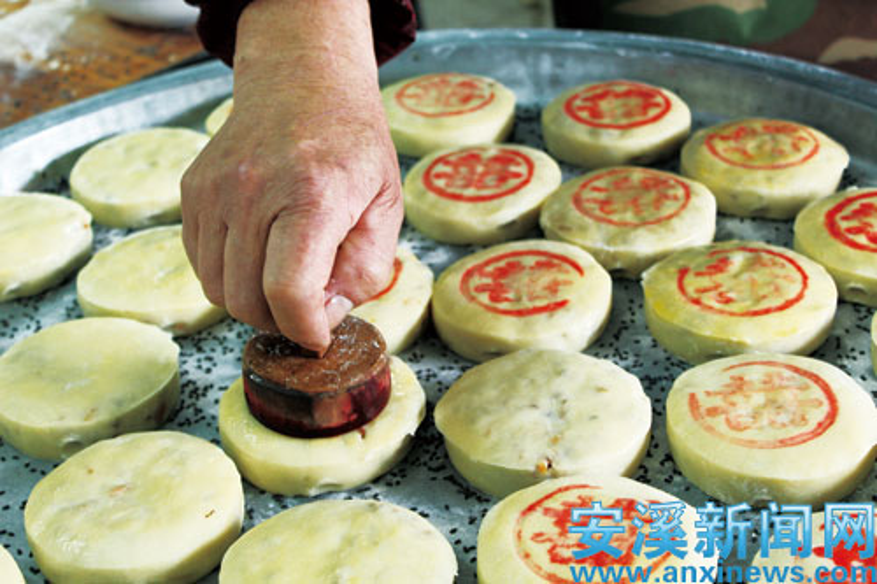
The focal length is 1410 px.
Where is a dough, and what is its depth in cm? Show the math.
Location: (542, 420)
Endpoints: (437, 427), (651, 413)
Size in the image = sqrt((651 - 437)^2 + (427 - 413)^2) = 214 px
Actual size ≈ 8.3 cm
Depth = focal length * actual size / size in the image = 1410 * 8.3 / 214 = 54.7 cm
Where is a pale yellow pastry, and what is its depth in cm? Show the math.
Location: (553, 544)
Endpoints: (479, 539), (695, 528)
Size in the image = sqrt((695 - 479)^2 + (539 - 528)^2) = 216 px
Actual size ≈ 7.6 cm
Depth = focal length * actual size / size in the image = 1410 * 7.6 / 216 = 49.6 cm
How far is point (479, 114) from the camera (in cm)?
75.0
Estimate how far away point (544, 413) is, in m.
0.547
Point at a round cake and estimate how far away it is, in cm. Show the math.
Location: (737, 300)
Endpoints: (646, 302), (835, 300)
Size in the image = sqrt((835 - 646)^2 + (302 - 300)^2) = 189 px
Actual size ≈ 8.0 cm
Depth = focal length * actual size / size in the image = 1410 * 8.0 / 189 = 59.7 cm
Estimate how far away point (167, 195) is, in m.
0.703
